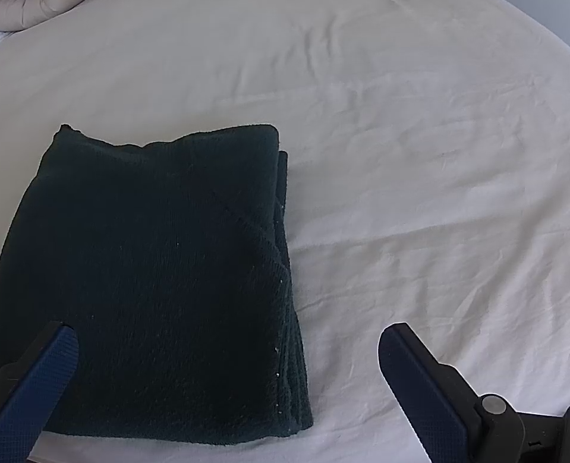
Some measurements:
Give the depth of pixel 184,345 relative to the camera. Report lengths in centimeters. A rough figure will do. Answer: 20
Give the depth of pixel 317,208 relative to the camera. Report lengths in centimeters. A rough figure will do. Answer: 28
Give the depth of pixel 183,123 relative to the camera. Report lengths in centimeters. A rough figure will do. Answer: 37
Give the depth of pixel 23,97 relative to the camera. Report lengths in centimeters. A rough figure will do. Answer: 49
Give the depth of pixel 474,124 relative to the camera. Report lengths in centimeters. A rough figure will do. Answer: 32
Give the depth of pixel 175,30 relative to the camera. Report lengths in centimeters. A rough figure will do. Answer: 54
